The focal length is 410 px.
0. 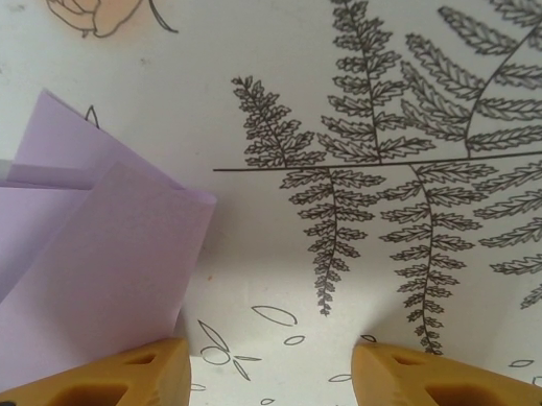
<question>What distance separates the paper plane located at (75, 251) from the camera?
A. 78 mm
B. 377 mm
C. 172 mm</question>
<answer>A. 78 mm</answer>
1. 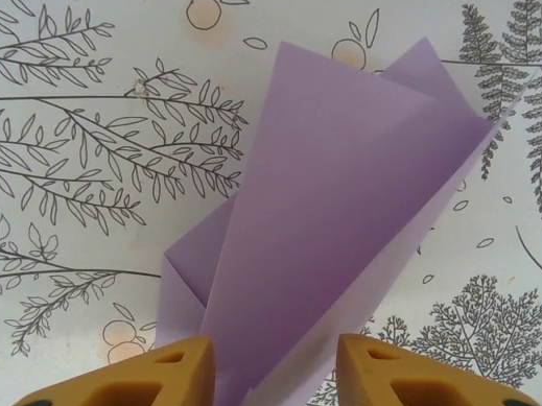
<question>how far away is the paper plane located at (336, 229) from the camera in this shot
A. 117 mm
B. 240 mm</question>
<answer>A. 117 mm</answer>
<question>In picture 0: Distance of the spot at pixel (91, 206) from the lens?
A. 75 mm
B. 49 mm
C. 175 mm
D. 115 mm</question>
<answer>A. 75 mm</answer>
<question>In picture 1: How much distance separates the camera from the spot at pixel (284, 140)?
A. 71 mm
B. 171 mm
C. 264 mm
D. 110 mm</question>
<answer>D. 110 mm</answer>
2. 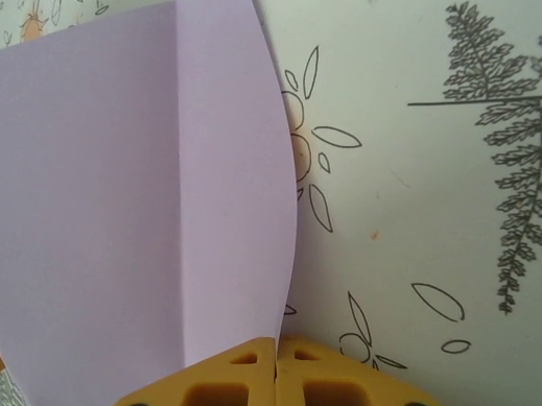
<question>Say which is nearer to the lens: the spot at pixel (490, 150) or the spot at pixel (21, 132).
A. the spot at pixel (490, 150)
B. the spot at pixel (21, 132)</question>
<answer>A. the spot at pixel (490, 150)</answer>
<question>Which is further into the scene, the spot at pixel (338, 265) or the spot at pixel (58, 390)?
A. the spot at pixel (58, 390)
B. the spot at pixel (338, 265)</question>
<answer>A. the spot at pixel (58, 390)</answer>
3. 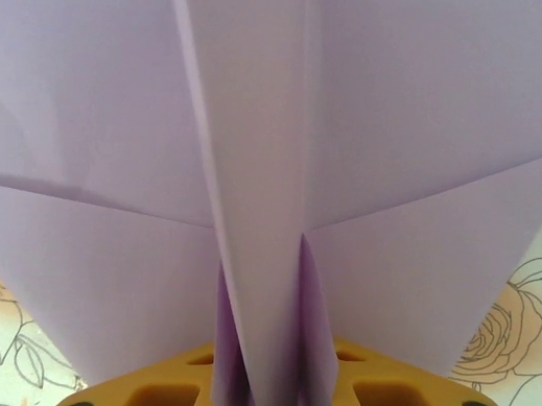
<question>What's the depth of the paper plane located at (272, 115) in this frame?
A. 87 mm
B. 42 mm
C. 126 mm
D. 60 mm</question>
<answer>A. 87 mm</answer>
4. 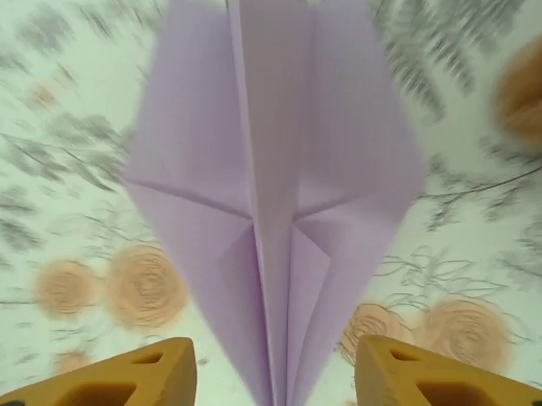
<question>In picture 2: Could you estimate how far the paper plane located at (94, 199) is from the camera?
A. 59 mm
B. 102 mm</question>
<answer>B. 102 mm</answer>
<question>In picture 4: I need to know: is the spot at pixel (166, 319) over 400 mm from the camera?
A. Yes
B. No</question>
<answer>B. No</answer>
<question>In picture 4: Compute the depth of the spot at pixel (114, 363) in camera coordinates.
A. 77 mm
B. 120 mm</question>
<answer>A. 77 mm</answer>
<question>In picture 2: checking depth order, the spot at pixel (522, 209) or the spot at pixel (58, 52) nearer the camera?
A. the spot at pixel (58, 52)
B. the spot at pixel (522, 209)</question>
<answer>B. the spot at pixel (522, 209)</answer>
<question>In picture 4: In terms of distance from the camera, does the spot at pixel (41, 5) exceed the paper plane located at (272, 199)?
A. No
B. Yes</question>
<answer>B. Yes</answer>
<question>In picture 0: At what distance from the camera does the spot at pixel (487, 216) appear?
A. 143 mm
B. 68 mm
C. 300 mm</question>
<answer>B. 68 mm</answer>
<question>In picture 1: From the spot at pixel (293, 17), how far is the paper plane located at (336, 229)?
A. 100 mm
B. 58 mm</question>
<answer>B. 58 mm</answer>
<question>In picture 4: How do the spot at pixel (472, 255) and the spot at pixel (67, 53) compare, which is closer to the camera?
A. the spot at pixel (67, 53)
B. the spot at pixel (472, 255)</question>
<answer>B. the spot at pixel (472, 255)</answer>
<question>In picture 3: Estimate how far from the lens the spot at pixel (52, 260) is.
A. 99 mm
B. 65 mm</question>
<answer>A. 99 mm</answer>
